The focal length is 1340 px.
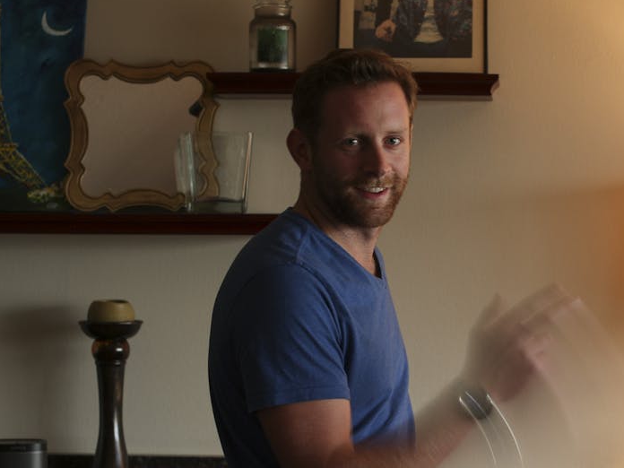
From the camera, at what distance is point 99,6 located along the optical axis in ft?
10.2

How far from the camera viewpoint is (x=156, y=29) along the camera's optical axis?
10.1ft

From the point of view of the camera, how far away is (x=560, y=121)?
2.96m

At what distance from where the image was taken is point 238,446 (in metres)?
1.80

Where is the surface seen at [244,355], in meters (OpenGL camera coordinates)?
(-0.09, -0.15, -1.70)

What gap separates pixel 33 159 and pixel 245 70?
516mm

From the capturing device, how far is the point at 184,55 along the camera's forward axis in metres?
3.08

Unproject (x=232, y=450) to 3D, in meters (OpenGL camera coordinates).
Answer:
(-0.11, -0.29, -1.81)

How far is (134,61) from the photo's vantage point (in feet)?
10.2

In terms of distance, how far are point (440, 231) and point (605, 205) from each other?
37 cm

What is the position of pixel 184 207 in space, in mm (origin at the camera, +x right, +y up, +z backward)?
(-276, 56, -2963)

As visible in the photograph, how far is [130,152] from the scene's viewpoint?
3058mm

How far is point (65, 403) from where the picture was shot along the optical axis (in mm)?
3099

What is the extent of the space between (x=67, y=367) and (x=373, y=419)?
1.47m

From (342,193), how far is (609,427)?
1.33 metres

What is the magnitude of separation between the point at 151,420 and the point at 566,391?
37.2 inches

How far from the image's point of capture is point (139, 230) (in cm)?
295

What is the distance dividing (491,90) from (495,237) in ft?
1.07
